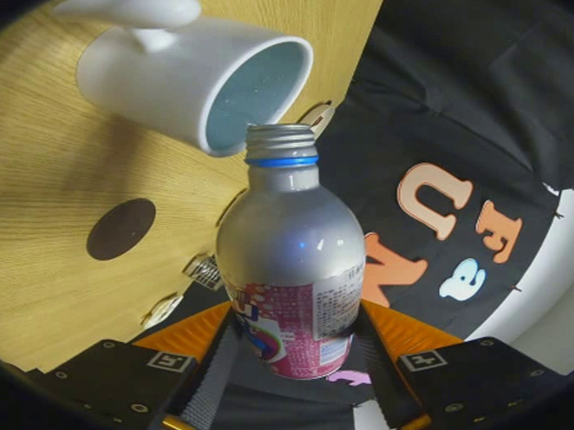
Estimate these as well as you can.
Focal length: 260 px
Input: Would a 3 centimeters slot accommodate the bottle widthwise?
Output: no
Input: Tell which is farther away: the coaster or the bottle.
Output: the coaster
